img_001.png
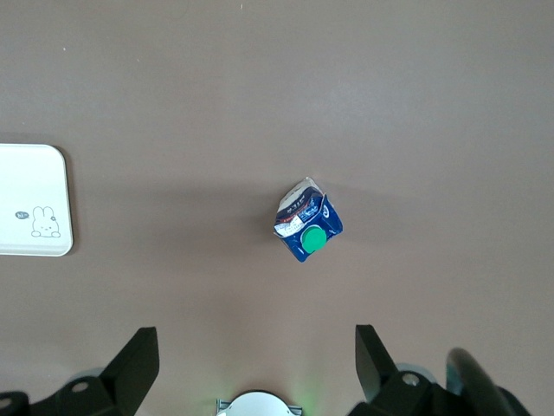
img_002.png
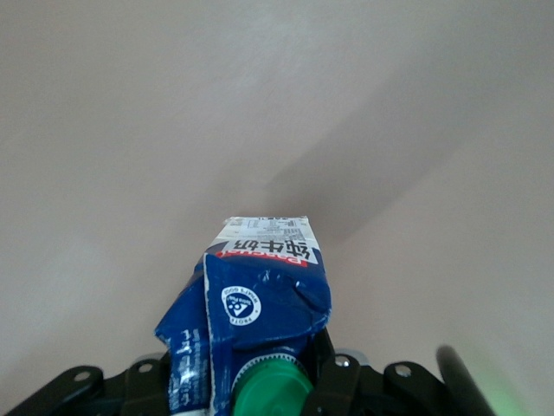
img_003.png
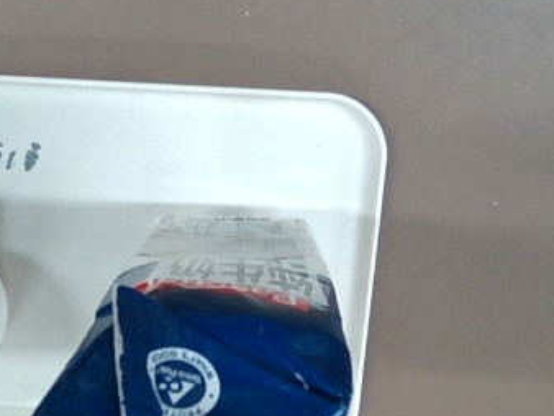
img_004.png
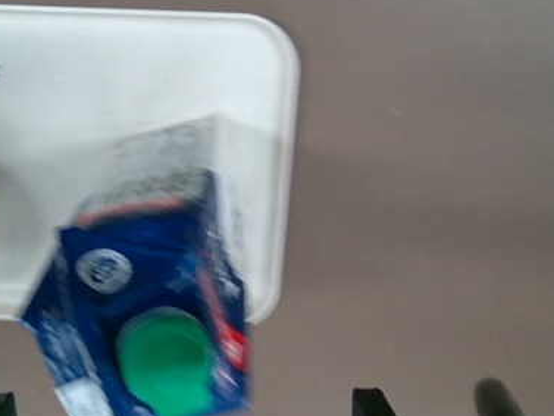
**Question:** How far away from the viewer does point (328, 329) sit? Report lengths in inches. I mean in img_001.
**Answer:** I'd estimate 26.9 in.

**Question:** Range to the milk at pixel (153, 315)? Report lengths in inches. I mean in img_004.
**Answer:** Close to 7.9 in.

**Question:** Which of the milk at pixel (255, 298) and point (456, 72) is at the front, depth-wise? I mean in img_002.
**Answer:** The milk at pixel (255, 298) is the nearer one.

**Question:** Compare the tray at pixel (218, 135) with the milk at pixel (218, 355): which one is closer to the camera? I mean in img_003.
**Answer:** The milk is the nearer one.

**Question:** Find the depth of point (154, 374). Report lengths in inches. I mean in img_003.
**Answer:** It's roughly 5.3 in from the lens.

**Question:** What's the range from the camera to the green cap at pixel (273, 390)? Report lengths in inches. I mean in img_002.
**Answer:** The depth is 4.8 in.

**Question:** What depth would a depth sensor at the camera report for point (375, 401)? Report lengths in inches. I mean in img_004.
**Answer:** Point (375, 401) sits about 5.6 in away.

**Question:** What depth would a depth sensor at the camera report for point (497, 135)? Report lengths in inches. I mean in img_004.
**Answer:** The camera is 15.5 in from point (497, 135).

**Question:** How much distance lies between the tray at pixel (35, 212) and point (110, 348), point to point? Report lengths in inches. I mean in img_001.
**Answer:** Roughly 12.8 in.

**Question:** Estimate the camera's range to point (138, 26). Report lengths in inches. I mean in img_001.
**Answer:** Roughly 23.0 in from the viewpoint.

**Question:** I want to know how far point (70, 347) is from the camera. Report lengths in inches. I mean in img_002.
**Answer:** 15.3 in from the camera.

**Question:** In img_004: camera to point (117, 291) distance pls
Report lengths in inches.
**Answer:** Looks like 8.0 in.

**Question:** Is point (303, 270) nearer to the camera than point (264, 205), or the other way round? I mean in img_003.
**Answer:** Point (303, 270) is nearer the lens.

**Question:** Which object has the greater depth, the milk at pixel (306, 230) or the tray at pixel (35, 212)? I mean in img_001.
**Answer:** the tray

